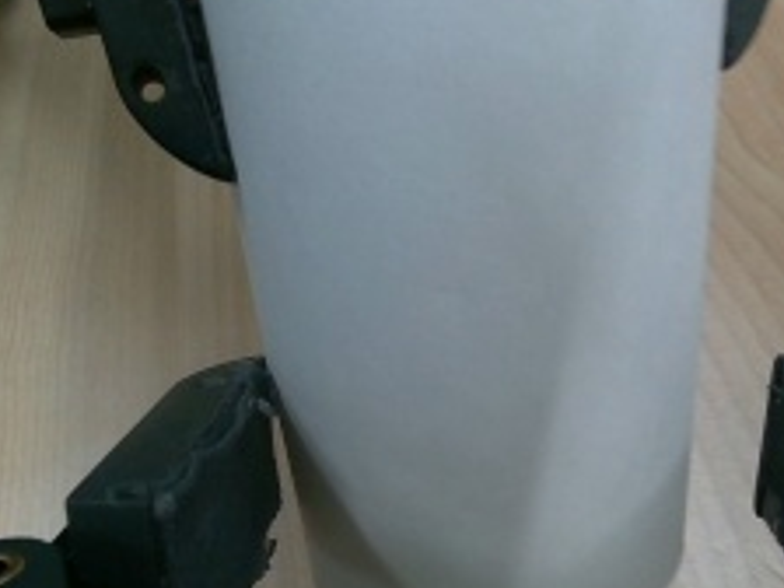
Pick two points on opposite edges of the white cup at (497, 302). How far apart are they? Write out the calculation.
Real size ≈ 5.0 cm
Opposite edges: (257, 302), (701, 302)
Size in the image = 701 - 257 = 444 px
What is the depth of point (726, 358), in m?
0.191
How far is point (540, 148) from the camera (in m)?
0.067
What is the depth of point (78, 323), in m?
0.214
